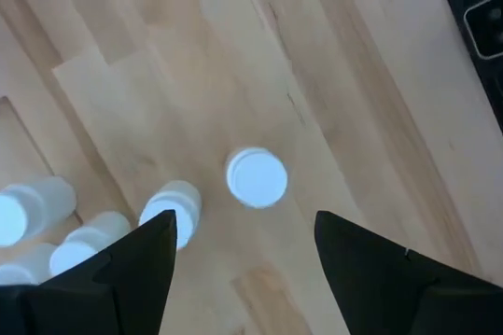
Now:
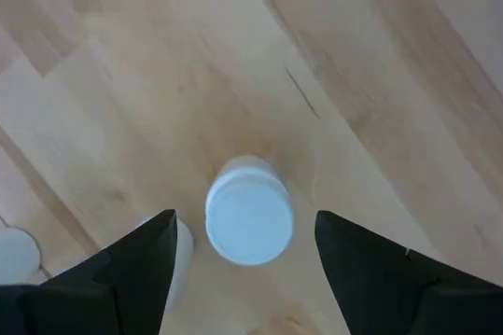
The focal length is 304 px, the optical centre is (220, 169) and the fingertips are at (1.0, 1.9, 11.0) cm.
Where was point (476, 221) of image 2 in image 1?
[397, 215]
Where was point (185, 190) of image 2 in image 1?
[201, 164]
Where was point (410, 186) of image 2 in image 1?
[358, 184]
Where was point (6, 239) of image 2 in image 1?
[49, 187]
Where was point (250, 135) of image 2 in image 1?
[255, 131]
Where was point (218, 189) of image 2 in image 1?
[236, 161]
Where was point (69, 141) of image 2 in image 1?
[118, 114]
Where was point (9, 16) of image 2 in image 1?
[92, 15]
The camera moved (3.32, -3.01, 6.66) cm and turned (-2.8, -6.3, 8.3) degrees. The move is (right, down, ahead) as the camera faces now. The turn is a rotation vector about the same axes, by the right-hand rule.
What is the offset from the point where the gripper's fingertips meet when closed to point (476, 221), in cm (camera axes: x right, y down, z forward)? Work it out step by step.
Match in image 1: (397, 215)
Lens distortion: small
With the camera's turn undone = (397, 215) rotated by (2.8, 6.3, -8.3) degrees = (448, 172)
Parallax in y = 172 - 221 = -49 px
Pixels from centre = 172 - 169 = 3 px
Depth = (focal length * move down - pixels from centre * move ahead) / parallax = (304 * (-3.01) - 3 * 6.66) / (-49) = (-915.04 - 19.98) / (-49) = -935.02 / (-49) = 19.1 cm
Right of the camera ≈ 16.4 cm
Down from the camera ≈ 3.3 cm
From the fingertips = (right, down, depth) - fingertips = (16.4, 3.3, 19.1) - (1.0, 1.9, 11.0) = (15.4, 1.4, 8.1) cm
If I closed now, would that point be between the fingertips? no
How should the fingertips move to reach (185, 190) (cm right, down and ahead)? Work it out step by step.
Match in image 1: (201, 164)
Lens distortion: small
With the camera's turn undone = (201, 164) rotated by (2.8, 6.3, -8.3) degrees = (233, 150)
Parallax in x = 233 - 185 = 48 px
Pixels from centre = 233 - 220 = 13 px
Depth = (focal length * move right - pixels from centre * move ahead) / parallax = (304 * 3.32 - 13 * 6.66) / 48 = (1009.28 - 86.58) / 48 = 922.7 / 48 = 19.2 cm
Right of the camera = (x - centre x) * depth / focal length = (185 - 220) * 19.2 / 304 = -2.2 cm
Down from the camera = (y - centre y) * depth / focal length = (190 - 169) * 19.2 / 304 = 1.3 cm
From the fingertips = (right, down, depth) - fingertips = (-2.2, 1.3, 19.2) - (1.0, 1.9, 11.0) = (-3.2, -0.6, 8.2) cm
If I closed now, would that point be between the fingertips? no
